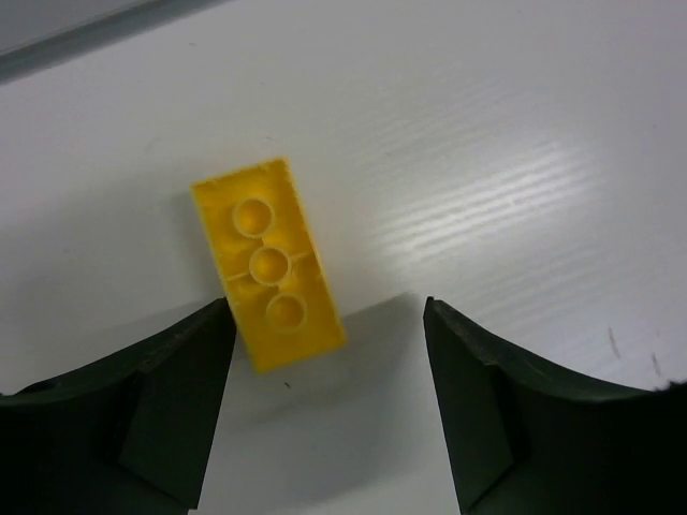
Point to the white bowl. Not in frame
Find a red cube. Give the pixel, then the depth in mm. Not in frame
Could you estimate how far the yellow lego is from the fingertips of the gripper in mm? 30
